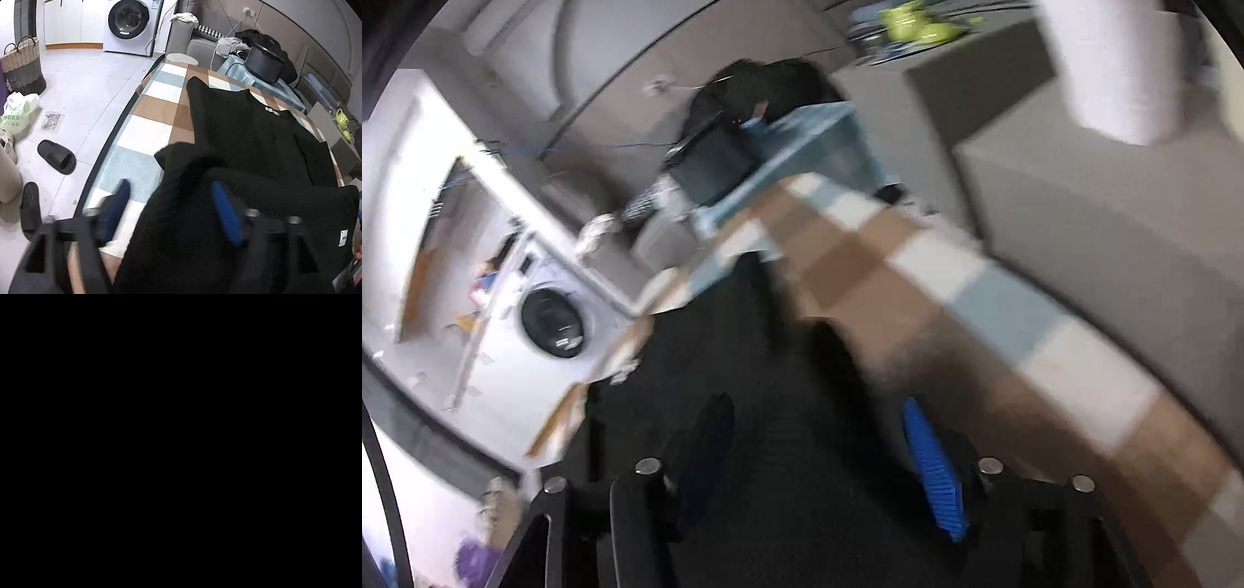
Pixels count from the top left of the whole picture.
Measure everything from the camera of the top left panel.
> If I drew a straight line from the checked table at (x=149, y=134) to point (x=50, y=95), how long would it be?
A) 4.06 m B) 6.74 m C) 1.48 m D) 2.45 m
C)
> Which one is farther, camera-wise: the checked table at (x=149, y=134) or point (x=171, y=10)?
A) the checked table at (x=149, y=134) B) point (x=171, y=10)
B)
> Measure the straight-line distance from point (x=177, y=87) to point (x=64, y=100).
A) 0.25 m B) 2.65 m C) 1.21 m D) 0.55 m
C)
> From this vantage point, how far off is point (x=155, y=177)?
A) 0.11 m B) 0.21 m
B)
